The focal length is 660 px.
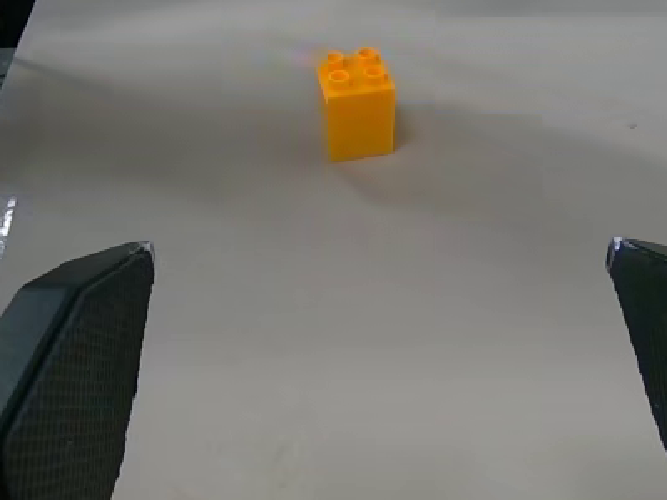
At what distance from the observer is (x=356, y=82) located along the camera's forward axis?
0.28 m

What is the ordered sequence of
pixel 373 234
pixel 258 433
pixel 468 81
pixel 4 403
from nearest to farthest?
pixel 4 403 → pixel 258 433 → pixel 373 234 → pixel 468 81

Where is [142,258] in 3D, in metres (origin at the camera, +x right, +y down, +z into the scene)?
(-0.027, 0.001, 0.092)

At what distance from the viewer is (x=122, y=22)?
1.303 feet

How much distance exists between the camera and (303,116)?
32.3cm

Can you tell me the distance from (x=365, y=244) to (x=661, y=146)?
0.15m

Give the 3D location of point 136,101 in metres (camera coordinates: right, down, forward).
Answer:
(-0.104, -0.079, 0.340)

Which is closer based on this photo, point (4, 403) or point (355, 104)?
point (4, 403)

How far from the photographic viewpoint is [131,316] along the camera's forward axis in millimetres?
90

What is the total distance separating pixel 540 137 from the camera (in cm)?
30.7

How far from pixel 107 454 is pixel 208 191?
0.717ft

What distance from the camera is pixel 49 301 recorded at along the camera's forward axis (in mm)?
72

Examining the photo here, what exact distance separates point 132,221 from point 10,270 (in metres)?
0.05

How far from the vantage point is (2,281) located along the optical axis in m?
0.26

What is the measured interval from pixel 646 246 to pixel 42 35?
394 millimetres

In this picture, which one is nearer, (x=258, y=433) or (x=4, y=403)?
(x=4, y=403)

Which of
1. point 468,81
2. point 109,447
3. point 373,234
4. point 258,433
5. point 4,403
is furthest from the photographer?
point 468,81

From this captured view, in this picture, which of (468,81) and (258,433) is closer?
(258,433)

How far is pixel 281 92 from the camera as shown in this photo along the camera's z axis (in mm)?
337

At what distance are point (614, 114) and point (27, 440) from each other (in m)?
0.32

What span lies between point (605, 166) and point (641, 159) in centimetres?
1.8

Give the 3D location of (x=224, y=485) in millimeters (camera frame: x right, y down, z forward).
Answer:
(-33, 71, 204)

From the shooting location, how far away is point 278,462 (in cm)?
20.8
